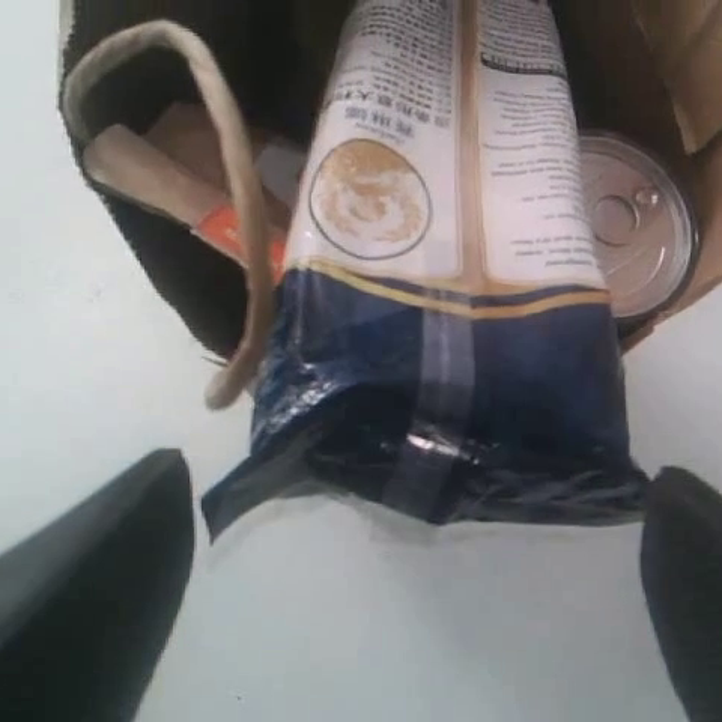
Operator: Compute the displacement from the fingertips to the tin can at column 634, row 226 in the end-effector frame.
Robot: 2.3 inches right / 1.1 inches up / 3.9 inches forward
